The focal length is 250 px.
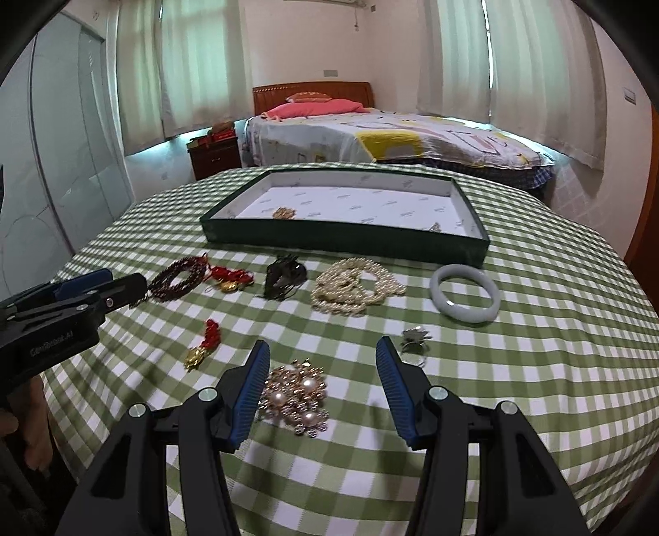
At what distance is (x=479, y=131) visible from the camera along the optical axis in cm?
106.6

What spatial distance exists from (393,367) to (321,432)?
0.220 ft

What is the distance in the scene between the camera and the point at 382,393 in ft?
0.469

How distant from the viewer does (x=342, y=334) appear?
183mm

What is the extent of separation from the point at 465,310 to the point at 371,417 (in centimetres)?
11.1

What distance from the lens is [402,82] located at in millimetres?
1841

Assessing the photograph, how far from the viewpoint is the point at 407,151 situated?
2.093 ft

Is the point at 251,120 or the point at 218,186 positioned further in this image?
the point at 251,120

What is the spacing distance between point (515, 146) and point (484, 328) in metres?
1.444

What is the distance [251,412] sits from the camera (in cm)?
8.1

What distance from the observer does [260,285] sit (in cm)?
23.2

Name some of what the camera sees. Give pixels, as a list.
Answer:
- small ring (414,342)

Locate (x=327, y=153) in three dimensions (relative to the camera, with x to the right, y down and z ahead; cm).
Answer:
(2.0, -42.0, 74.3)

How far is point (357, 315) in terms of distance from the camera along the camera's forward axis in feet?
0.640

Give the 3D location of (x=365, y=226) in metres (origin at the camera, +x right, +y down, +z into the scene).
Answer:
(0.041, -0.053, 0.232)

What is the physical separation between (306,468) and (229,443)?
7.2 centimetres

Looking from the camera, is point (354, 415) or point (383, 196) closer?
point (354, 415)

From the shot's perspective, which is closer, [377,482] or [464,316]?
[377,482]
